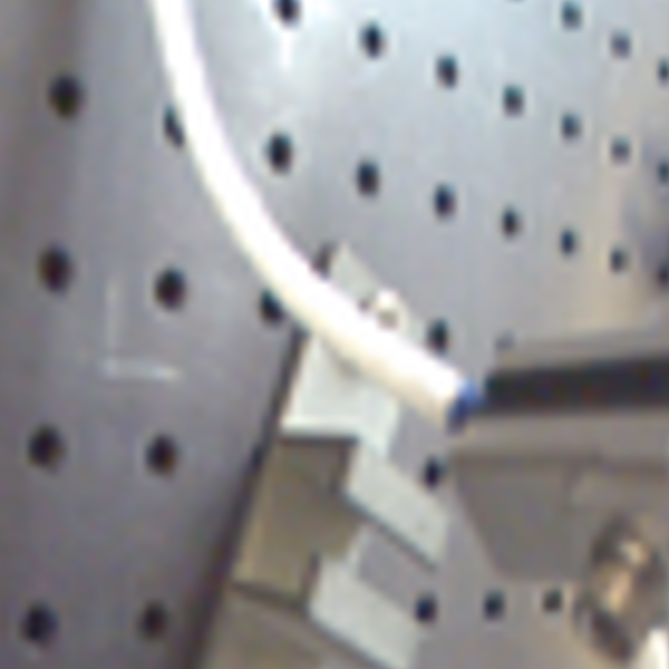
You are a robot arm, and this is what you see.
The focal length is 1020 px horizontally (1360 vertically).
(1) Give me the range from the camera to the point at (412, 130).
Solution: 24.2 cm
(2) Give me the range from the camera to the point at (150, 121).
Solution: 19.6 cm
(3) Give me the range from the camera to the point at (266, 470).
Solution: 20.7 cm
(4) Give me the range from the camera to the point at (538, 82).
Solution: 27.3 cm
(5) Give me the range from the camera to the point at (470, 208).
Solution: 25.4 cm
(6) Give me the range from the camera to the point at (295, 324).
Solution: 21.8 cm
